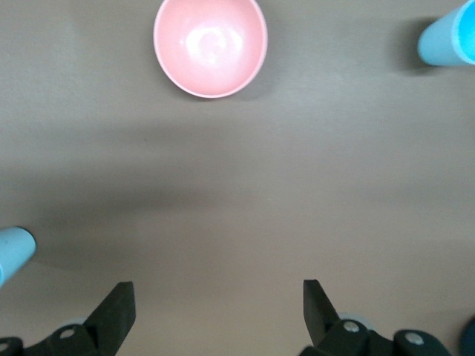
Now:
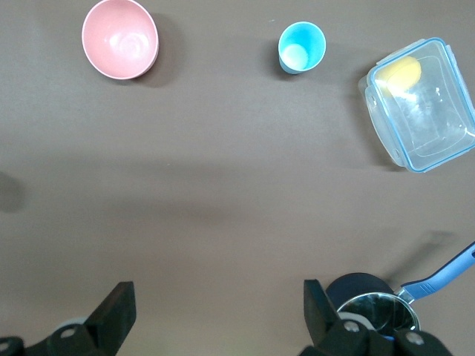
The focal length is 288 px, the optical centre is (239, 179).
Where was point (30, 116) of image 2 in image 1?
[78, 154]
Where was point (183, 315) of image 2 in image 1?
out of view
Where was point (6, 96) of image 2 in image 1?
[42, 130]
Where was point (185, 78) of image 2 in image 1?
[288, 83]
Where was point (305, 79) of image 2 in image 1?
[453, 71]
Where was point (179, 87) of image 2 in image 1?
[281, 96]
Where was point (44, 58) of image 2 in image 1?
[90, 73]
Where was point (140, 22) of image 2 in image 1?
[227, 8]
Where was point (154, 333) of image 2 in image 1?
out of view
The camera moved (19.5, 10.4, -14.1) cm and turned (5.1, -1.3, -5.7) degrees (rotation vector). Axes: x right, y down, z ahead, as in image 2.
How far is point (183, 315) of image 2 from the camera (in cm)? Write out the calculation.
Match in image 1: out of view, so can't triangulate
Estimated depth ≈ 64.0 cm
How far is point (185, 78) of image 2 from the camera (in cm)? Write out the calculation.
Match in image 1: (288, 83)
Lens distortion: small
Corrected for the turn = (288, 83) rotated by (-5.1, 1.3, 5.7) degrees = (301, 116)
Disparity in x = 301 − 185 = 116 px
Pixels from centre = 301 − 239 = 62 px
Depth = (focal length × move right − pixels from centre × move ahead) / disparity = (288 × 19.5 − 62 × (-14.1)) / 116 = (5616 − (-874.2)) / 116 = 6490.2 / 116 = 55.9 cm
